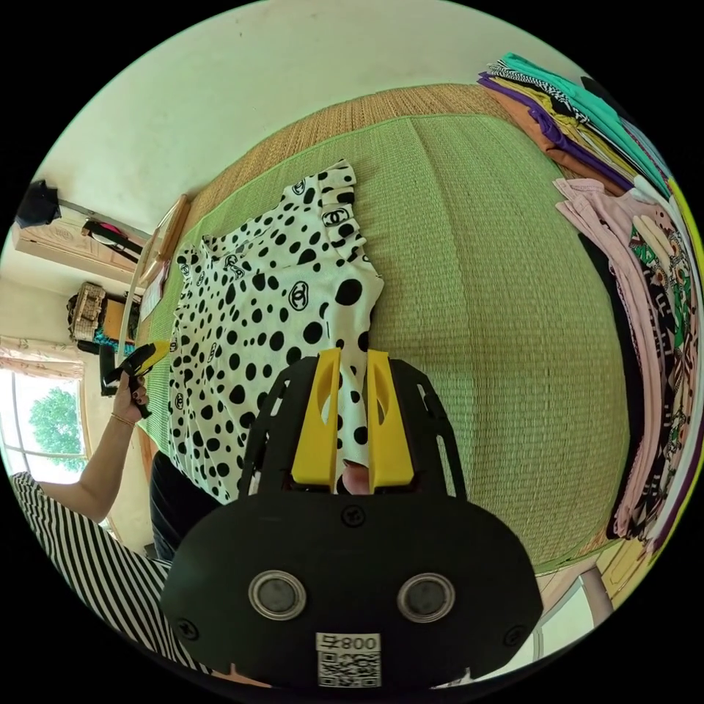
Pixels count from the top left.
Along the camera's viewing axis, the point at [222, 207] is 0.379 m out.
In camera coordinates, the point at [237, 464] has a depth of 0.243 m.
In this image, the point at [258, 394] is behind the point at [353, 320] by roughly 0.049 m.
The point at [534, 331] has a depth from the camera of 0.141 m.
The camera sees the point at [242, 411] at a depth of 0.252 m.
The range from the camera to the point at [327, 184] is 0.226 m.
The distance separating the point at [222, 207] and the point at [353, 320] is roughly 0.515 m.
